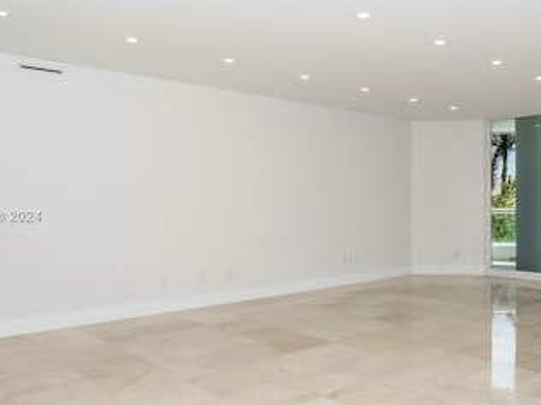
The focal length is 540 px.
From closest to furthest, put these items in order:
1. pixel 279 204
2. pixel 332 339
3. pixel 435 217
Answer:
pixel 332 339 → pixel 279 204 → pixel 435 217

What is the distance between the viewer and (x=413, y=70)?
6234 mm

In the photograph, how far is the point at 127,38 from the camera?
5.52 metres

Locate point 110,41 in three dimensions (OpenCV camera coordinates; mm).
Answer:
(-1499, -1558, 5680)

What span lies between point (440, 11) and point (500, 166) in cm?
628

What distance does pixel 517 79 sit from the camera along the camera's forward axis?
6.44m

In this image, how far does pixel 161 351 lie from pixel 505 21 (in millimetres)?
4347

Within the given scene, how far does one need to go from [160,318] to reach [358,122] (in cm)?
470

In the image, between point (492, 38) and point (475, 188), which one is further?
point (475, 188)

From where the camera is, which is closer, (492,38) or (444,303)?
(492,38)

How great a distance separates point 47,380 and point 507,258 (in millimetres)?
7954

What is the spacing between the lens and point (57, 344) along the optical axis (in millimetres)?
5835

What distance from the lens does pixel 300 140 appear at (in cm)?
856

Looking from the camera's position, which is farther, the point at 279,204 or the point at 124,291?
the point at 279,204

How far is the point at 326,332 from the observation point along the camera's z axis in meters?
5.84

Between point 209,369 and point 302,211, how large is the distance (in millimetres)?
4197

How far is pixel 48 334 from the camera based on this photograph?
630 centimetres

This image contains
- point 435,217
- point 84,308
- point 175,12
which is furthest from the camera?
point 435,217

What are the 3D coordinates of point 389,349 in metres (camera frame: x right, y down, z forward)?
(1.15, 1.42, 5.05)

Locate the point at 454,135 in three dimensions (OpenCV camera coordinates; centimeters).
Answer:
(354, -129, 995)

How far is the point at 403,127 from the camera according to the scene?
10.0 meters

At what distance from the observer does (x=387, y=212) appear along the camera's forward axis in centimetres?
974

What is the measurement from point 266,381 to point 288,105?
5.06 m
